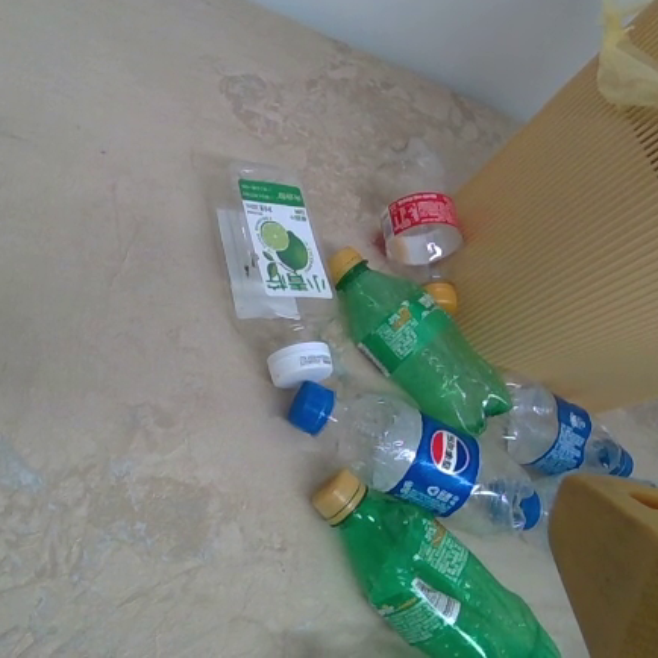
With y pointing up, when moving the mouse from the green bottle near (422, 578) to the Pepsi bottle near (411, 457), is the vertical offset negative or positive?
(a) negative
(b) positive
Answer: (b)
Which word, right or left, makes 'the Pepsi bottle near (411, 457) is not to the ___ of the gripper' true from the camera's view?
(a) right
(b) left
Answer: (b)
